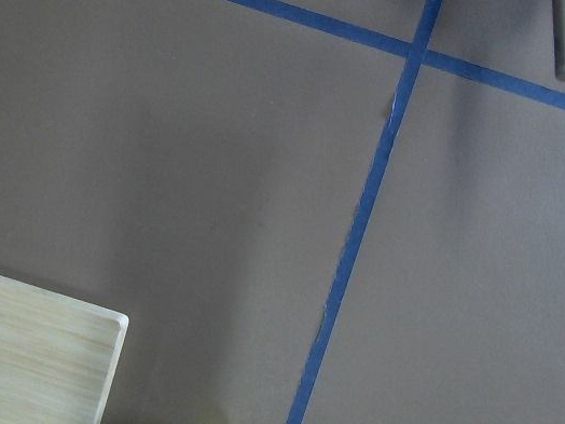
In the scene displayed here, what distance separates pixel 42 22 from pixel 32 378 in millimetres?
236

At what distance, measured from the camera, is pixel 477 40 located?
0.32m

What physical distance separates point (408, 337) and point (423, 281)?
40 mm

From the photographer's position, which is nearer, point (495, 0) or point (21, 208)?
point (495, 0)

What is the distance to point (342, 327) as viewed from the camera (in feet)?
1.11

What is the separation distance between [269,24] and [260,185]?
106mm

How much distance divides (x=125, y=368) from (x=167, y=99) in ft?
0.61

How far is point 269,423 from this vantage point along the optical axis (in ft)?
1.14

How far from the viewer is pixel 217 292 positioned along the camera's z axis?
0.34m

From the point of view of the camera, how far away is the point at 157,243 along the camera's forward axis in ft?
1.12

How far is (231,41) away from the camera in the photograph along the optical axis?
329 millimetres

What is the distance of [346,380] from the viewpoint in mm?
342

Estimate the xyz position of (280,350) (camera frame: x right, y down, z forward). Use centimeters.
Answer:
(-0.1, 9.4, 34.2)

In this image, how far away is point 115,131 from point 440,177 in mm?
219

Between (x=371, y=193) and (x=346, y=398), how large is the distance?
14.2 centimetres

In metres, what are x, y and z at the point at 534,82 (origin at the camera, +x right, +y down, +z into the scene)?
(0.166, -0.086, 0.323)

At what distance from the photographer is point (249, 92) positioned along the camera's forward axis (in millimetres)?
330

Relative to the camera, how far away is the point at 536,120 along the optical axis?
1.065 ft

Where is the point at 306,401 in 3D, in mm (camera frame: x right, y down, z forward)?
(17, 130, 344)
